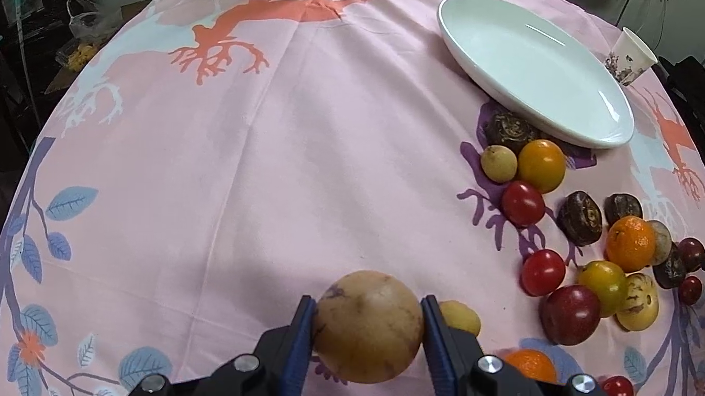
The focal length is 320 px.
Prompt: To shove the white oval plate at (537, 69) toward the middle of the image, which side of it do you press on, right or left?
Response: right

Prompt: Would a depth camera at this viewpoint give the large tan round fruit at (368, 327) a greater depth reading than the paper cup?
Response: no

Prompt: A sideways reach starts at the large tan round fruit at (368, 327) and ends at the paper cup. Which image direction is that, left or right?
Response: right

Prompt: If a banner gradually covered the image from the bottom up, which of the paper cup or the large tan round fruit at (368, 327) would be hidden first?
Response: the large tan round fruit

Prompt: Panning which way, left or right, would carry the paper cup out of view before it ever reaches the centre?
Response: left

Prompt: If you crop this photo from the bottom edge upward, is the paper cup the last of the two to be cut away, compared with the large tan round fruit at (368, 327)?
Response: yes

